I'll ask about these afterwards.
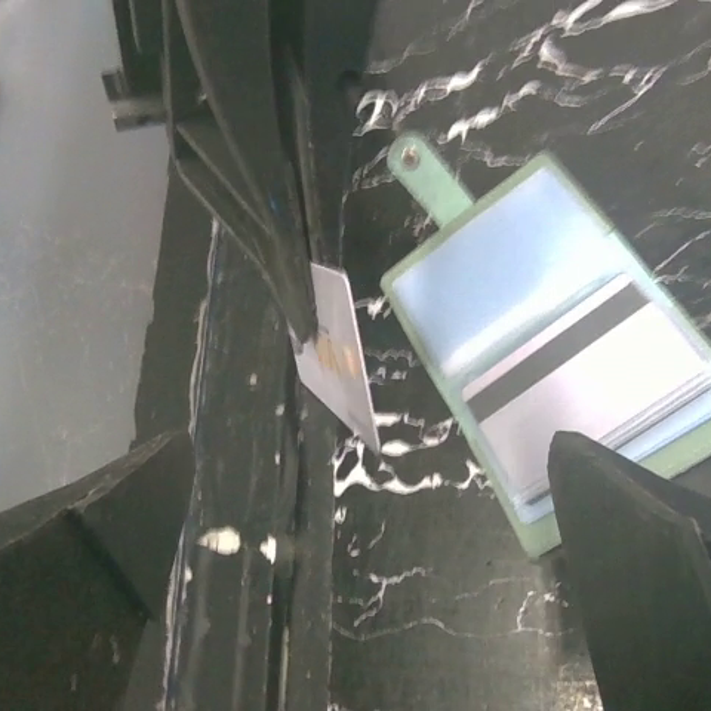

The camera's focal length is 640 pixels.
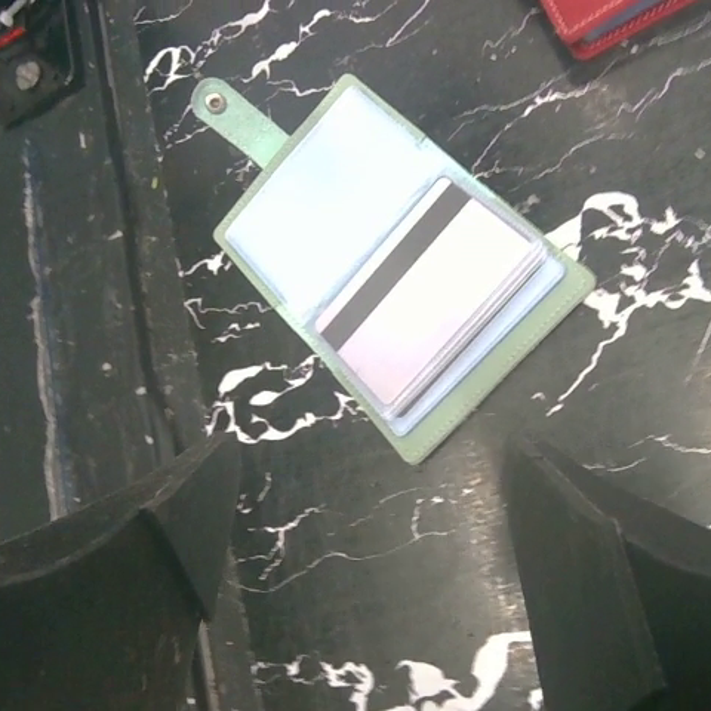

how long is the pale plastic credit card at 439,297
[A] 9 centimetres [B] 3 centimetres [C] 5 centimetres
A
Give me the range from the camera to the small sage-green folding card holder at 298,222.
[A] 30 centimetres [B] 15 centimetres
A
